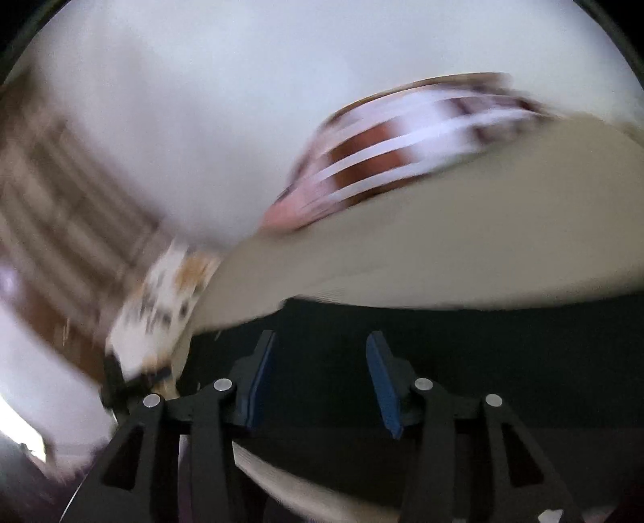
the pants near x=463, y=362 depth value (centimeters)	17
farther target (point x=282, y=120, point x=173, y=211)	point x=173, y=211
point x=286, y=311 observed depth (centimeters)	38
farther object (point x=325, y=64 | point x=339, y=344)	point x=325, y=64
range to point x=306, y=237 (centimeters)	56
